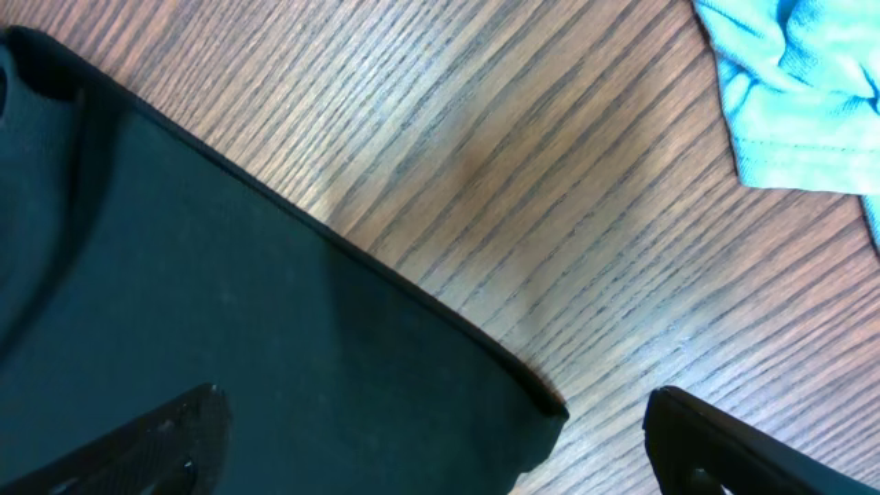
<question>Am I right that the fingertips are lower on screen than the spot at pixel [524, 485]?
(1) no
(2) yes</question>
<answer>1</answer>
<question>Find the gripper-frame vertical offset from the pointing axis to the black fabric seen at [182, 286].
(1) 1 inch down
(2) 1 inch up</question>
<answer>1</answer>
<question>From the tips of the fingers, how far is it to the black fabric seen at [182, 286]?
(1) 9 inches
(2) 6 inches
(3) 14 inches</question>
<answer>2</answer>
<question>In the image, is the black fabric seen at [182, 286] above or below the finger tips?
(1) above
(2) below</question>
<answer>1</answer>
